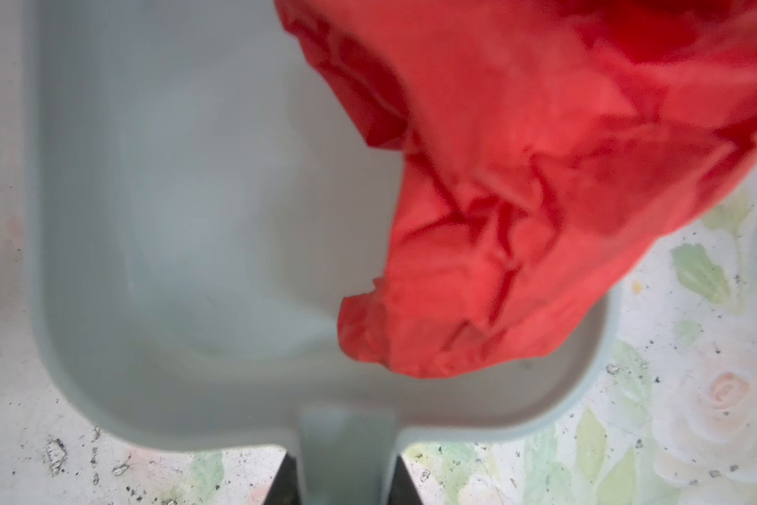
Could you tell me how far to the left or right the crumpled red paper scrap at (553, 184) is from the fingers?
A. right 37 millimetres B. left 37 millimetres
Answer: A. right 37 millimetres
